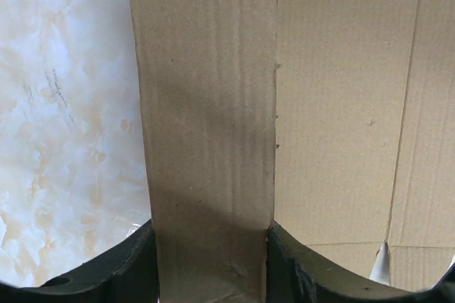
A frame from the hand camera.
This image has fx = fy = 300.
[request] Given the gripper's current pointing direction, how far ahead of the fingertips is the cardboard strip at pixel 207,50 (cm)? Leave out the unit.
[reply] 2.1
